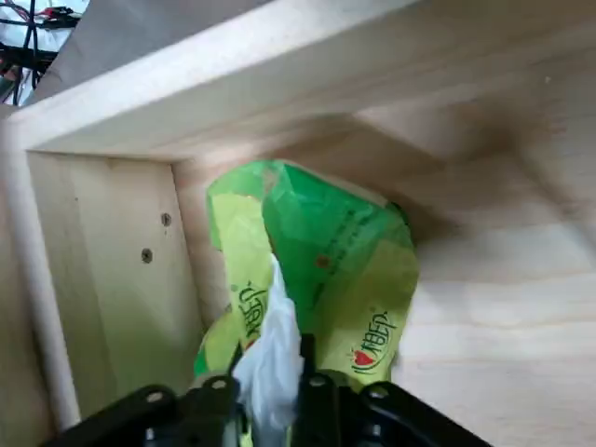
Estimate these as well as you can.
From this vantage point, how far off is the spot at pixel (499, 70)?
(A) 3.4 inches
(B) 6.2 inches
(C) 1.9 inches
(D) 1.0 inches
(B)
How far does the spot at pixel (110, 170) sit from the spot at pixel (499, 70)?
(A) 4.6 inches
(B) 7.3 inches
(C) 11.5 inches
(B)
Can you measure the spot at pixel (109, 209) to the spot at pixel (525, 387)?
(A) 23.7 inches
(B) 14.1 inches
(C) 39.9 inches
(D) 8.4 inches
(D)
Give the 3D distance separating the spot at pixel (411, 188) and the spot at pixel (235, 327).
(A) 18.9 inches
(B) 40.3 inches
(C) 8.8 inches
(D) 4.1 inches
(D)
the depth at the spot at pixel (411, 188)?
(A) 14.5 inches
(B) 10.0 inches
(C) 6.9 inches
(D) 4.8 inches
(C)
